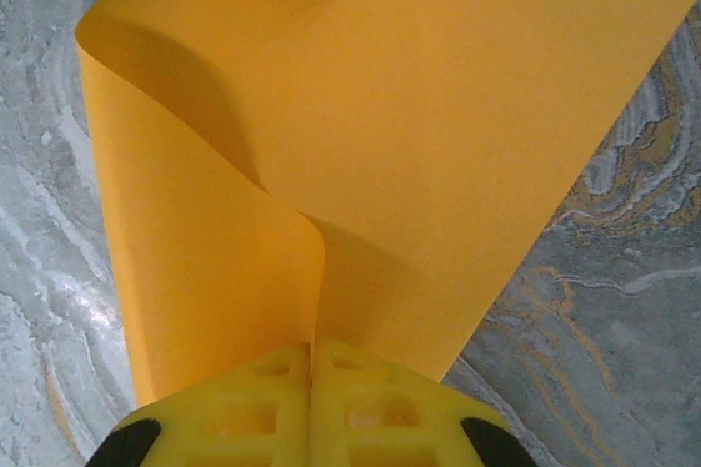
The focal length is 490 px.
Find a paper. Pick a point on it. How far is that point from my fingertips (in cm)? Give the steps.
Where the fingertips would meet: pixel (310, 366), depth ≈ 9.3 cm
Paper: pixel (421, 105), depth ≈ 9.4 cm
Ahead = object depth − fingertip depth = 9.4 − 9.3 = 0.1 cm
Right of the fingertips ≈ 2.1 cm
Down from the fingertips ≈ -5.0 cm
Distance = √(ahead² + right² + down²) = √(0.1² + 2.1² + (-5.0)²) = 5.4 cm
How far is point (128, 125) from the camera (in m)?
0.102
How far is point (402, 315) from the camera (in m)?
0.093
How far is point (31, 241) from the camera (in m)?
0.107
